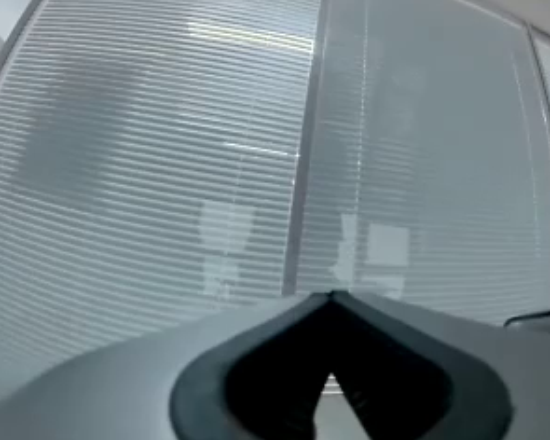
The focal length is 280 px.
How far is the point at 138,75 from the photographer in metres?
0.670

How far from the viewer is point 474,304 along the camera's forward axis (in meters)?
0.735

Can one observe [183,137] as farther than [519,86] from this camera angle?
No

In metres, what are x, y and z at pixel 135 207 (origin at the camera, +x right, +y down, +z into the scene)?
(-0.335, -0.020, 0.665)

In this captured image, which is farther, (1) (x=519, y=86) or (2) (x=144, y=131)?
(1) (x=519, y=86)

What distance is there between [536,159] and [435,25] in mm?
649

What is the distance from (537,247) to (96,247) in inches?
53.05

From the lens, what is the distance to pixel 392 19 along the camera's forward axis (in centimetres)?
73.7

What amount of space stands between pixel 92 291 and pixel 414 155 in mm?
917

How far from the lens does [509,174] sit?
29.66 inches

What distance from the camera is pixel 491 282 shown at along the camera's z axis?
74.1cm

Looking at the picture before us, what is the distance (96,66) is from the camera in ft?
2.150

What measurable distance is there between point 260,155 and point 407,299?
55.4cm

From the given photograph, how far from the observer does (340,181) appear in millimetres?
720

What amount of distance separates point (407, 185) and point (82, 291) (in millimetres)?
878

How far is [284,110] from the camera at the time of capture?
0.712 meters

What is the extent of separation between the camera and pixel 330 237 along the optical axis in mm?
716

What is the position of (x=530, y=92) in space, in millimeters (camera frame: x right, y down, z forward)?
(1029, -480, 771)

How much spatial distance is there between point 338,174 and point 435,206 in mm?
309

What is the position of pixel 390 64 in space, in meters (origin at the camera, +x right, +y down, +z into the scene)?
(0.353, -0.481, 0.734)

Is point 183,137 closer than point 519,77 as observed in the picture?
Yes
